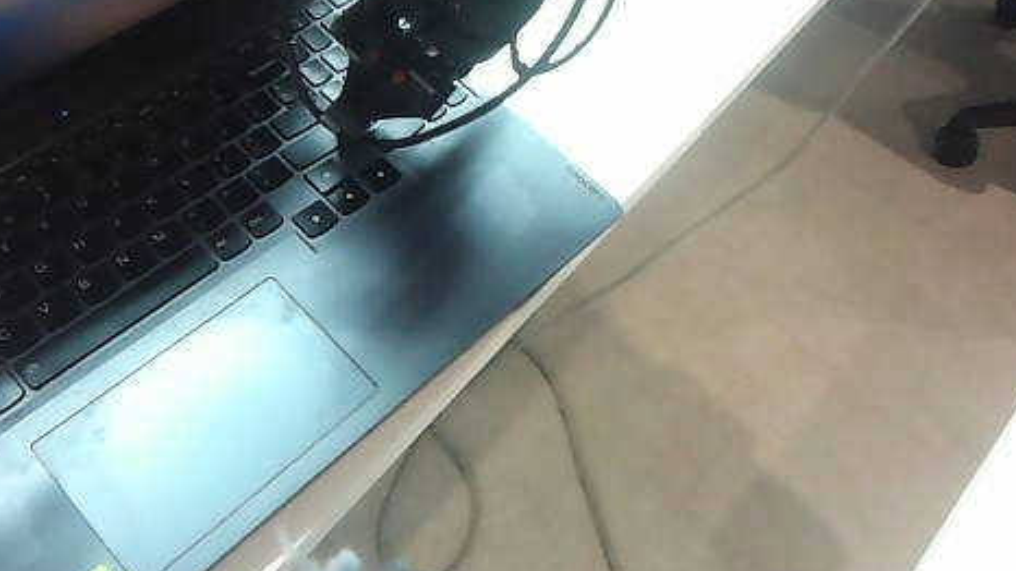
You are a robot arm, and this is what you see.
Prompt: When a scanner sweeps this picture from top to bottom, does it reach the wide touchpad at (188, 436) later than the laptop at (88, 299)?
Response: yes

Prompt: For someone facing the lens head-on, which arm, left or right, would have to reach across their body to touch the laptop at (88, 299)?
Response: left

